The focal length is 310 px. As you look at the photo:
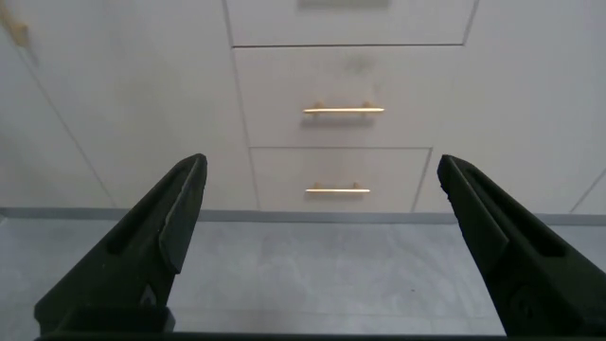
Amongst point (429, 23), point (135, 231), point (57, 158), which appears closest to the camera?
point (135, 231)

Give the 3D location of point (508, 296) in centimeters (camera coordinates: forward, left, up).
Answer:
(8.1, -5.5, -3.4)

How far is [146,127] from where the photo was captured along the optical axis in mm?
692

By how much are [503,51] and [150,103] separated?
0.698 meters

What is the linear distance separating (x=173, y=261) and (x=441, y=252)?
3.040 ft

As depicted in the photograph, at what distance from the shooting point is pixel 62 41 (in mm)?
563

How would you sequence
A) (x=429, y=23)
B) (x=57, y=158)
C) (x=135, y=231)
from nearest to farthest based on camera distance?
(x=135, y=231)
(x=429, y=23)
(x=57, y=158)

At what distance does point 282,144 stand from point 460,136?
0.405m

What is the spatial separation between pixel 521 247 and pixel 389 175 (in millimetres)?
730

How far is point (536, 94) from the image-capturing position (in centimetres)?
62.3

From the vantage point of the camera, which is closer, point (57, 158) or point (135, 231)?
point (135, 231)

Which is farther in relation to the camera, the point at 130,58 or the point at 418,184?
the point at 418,184

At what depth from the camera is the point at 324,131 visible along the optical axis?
0.692 metres

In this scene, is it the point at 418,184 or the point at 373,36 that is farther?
the point at 418,184

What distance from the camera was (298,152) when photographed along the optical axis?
73.4 centimetres

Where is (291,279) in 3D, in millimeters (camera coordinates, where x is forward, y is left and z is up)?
(843, 31, -301)

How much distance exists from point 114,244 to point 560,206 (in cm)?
109.9

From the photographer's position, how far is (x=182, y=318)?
2.547ft

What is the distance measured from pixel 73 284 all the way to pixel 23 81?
792 mm

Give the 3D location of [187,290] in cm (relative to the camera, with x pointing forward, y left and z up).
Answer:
(81.9, 30.4, -32.2)

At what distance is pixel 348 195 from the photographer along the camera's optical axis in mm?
845

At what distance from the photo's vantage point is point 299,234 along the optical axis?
0.924 meters

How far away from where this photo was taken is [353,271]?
85.9cm
